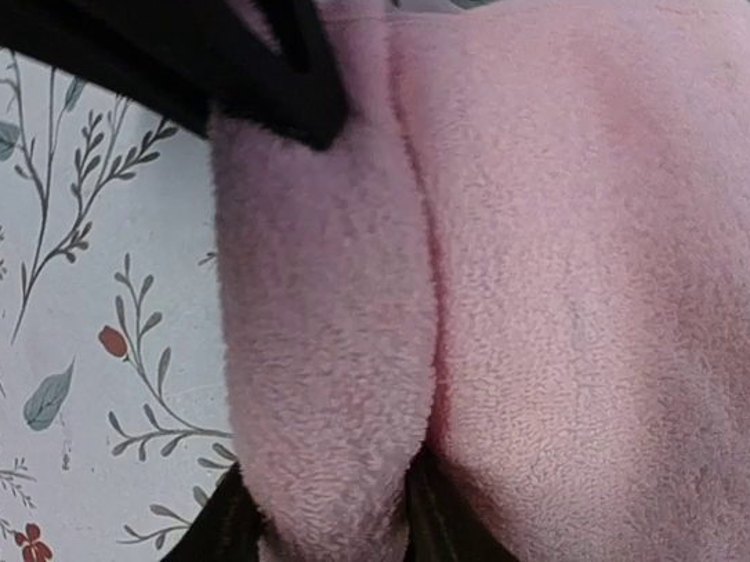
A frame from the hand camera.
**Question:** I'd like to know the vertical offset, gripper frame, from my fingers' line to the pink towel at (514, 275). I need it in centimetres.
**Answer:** Up by 3.8 centimeters.

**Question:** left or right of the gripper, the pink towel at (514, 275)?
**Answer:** Right.

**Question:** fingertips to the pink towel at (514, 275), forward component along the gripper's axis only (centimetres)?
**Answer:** Approximately 1.7 centimeters.

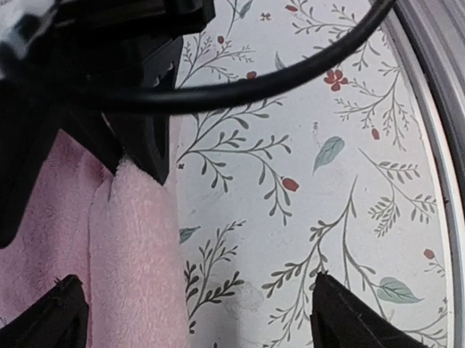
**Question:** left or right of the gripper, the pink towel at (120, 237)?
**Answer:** Left.

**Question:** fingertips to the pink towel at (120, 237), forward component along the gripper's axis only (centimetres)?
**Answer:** Approximately 3.7 centimeters.

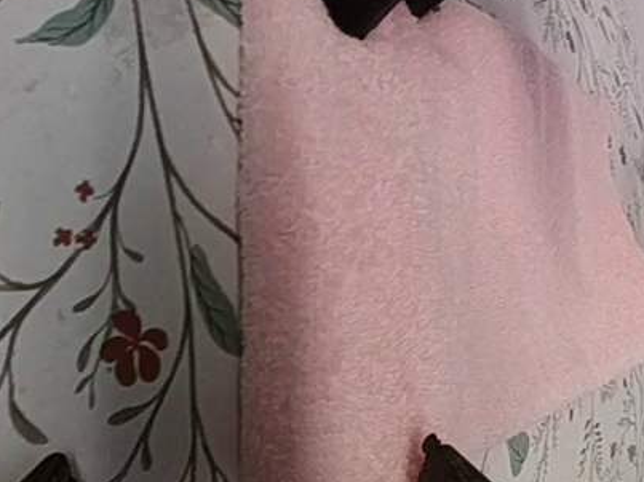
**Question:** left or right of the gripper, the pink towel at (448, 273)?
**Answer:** Right.

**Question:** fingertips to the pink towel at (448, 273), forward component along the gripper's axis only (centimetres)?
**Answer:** Approximately 6.1 centimeters.

